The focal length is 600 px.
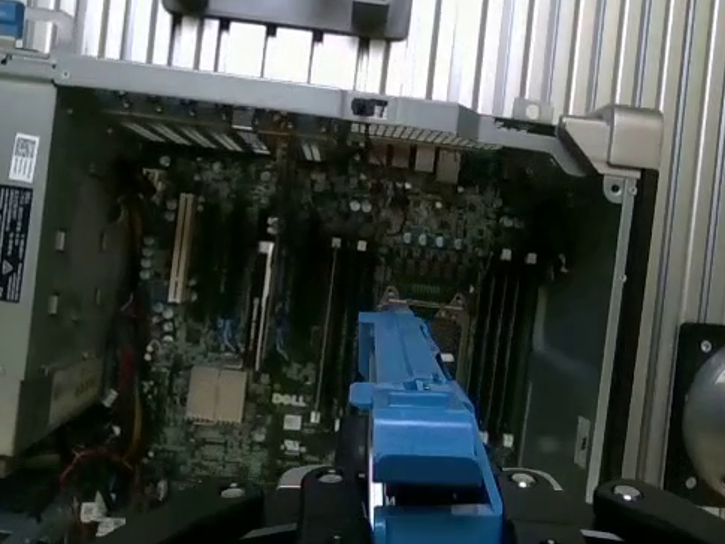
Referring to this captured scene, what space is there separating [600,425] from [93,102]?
0.36 m

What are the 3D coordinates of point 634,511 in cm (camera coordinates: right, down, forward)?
(5.0, 4.4, 10.8)

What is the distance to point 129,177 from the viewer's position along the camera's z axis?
0.44 metres

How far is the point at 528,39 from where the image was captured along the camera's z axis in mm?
511

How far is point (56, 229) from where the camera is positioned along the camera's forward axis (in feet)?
1.12

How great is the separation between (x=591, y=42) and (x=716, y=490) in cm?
40.4

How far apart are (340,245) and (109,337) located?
0.19m

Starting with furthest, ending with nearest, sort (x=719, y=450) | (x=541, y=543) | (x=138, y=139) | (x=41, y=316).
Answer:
(x=719, y=450), (x=138, y=139), (x=41, y=316), (x=541, y=543)

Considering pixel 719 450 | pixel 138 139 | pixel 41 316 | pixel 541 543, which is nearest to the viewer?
pixel 541 543

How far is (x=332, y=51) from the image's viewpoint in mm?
497

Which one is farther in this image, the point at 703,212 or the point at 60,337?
the point at 703,212

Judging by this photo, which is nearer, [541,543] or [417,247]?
[541,543]

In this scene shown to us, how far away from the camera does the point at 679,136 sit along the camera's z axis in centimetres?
51.7

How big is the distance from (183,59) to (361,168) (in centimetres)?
17.7

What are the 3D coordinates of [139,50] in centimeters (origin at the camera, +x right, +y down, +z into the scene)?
(-18.6, -18.5, 48.5)

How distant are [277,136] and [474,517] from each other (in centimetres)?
32.1

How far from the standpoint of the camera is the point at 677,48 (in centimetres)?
51.7

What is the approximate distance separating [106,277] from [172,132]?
0.12 meters

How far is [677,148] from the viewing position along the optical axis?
1.694 ft

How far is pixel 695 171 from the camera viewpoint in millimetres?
518

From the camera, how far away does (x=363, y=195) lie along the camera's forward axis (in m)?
0.47

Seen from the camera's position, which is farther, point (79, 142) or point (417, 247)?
point (417, 247)

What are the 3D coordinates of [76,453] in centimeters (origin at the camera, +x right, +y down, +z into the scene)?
(-20.6, 13.1, 42.5)
